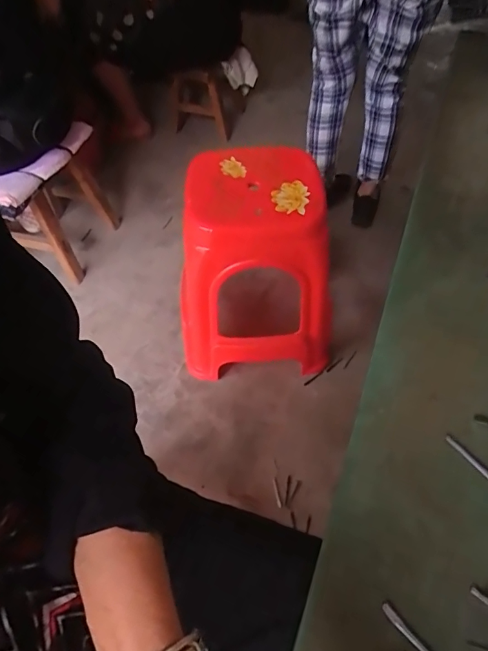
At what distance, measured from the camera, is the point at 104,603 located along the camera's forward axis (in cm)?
26.3

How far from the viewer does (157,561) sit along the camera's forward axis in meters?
0.28

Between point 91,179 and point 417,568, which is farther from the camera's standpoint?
point 91,179

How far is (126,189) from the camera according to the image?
5.676ft

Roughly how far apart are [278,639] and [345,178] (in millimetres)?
1430

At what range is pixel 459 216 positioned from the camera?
668 millimetres

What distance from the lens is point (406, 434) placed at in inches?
18.41

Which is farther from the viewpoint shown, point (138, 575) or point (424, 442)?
point (424, 442)

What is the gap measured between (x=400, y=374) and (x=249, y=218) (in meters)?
0.51

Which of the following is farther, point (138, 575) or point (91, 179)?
point (91, 179)

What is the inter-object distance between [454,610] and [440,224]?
48.3 cm

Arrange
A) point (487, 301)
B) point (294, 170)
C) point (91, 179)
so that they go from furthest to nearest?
1. point (91, 179)
2. point (294, 170)
3. point (487, 301)

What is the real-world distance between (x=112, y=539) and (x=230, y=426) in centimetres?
87.6

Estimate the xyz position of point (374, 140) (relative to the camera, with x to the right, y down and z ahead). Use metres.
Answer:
(0.408, -0.580, 1.392)

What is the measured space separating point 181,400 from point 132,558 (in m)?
0.95

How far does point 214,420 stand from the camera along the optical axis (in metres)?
1.17

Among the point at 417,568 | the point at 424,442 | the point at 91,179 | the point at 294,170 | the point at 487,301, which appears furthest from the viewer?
the point at 91,179

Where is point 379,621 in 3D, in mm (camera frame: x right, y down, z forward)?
(111, 244, 366)

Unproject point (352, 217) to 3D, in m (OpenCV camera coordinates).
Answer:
(0.380, -0.378, 1.554)

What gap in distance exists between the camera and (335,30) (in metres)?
1.22

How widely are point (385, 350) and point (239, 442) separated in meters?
0.67

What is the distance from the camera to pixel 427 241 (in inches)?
24.31

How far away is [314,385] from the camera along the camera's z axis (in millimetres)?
1196
